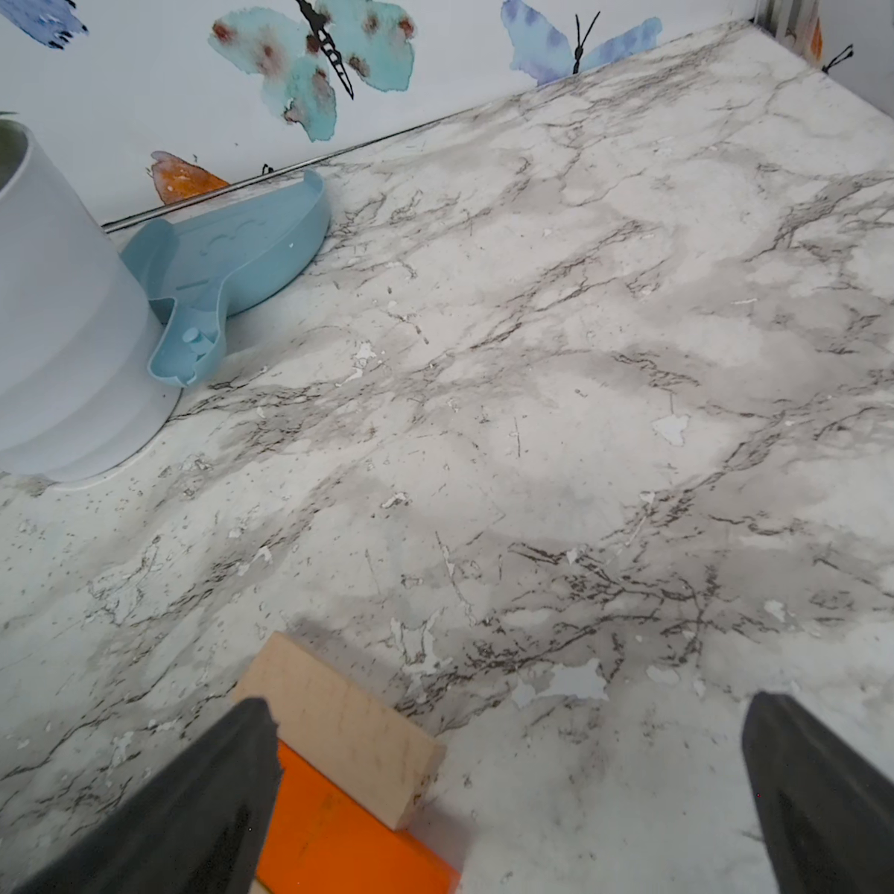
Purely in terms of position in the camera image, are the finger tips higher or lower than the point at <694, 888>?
In the camera image, the finger tips appear higher than the point at <694, 888>.
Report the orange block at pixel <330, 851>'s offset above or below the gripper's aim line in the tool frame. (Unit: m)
It's 0.08 m down.
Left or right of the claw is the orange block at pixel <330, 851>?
Confirmed: left.
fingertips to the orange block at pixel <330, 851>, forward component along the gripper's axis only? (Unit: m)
0.02 m in the pointing direction.
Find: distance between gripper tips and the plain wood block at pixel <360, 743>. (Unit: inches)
I estimate 4 in.
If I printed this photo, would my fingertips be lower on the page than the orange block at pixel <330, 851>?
No.
